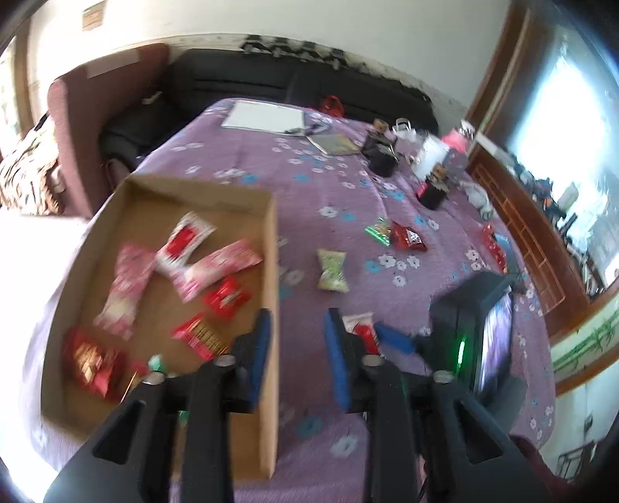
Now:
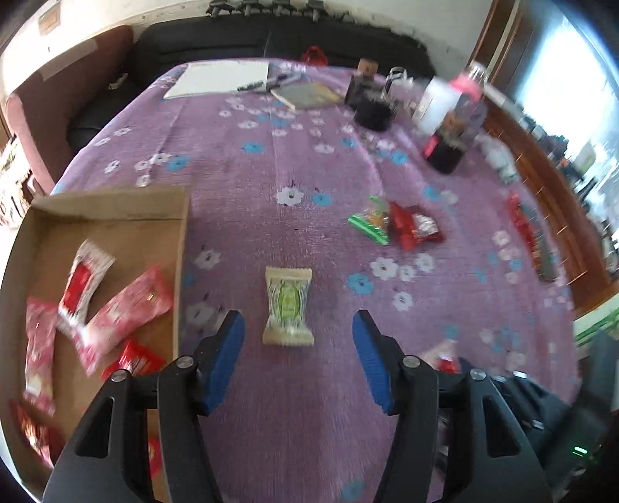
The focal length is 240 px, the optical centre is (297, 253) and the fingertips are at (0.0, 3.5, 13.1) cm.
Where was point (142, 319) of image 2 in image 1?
[241, 265]
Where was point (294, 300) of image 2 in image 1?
[336, 267]
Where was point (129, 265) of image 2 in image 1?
[222, 234]
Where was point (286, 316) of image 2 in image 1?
[333, 273]
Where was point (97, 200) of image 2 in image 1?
[203, 187]
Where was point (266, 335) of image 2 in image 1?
[320, 283]
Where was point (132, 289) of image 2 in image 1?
[233, 247]
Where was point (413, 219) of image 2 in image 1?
[406, 233]
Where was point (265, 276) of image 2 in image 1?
[317, 253]
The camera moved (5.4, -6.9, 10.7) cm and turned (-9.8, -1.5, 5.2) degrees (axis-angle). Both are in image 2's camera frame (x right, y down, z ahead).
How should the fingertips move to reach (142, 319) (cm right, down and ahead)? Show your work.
In image 1: (241, 265)
Lens distortion: too large to triangulate
Estimated depth ≈ 13.4 cm
Right of the camera ≈ -10.6 cm
Down from the camera ≈ 4.4 cm
From the fingertips = (right, down, depth) − fingertips = (-10.6, 4.4, 13.4) − (0.0, 3.5, 13.1) = (-10.6, 0.9, 0.3) cm
Between the fingers? no
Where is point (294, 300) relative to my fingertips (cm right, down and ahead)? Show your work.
In image 1: (336, 267)
Lens distortion: small
With the camera's turn undone = (336, 267) rotated by (9.8, 1.5, -5.2) degrees = (342, 222)
Disparity in y = 222 − 300 = -78 px
Pixels from centre = 222 − 253 = -31 px
Depth = (focal length × move down − pixels from centre × move ahead) ÷ disparity = (240 × (-6.9) − (-31) × 10.7) ÷ (-78) = (-1656 − (-331.7)) ÷ (-78) = -1324.3 ÷ (-78) = 17.0 cm
Right of the camera = (x − centre x) × depth ÷ focal length = (294 − 297) × 17.0 ÷ 240 = -0.2 cm
Down from the camera = (y − centre y) × depth ÷ focal length = (300 − 253) × 17.0 ÷ 240 = 3.3 cm
From the fingertips = (right, down, depth) − fingertips = (-0.2, 3.3, 17.0) − (0.0, 3.5, 13.1) = (-0.2, -0.2, 3.9) cm
Between the fingers? no
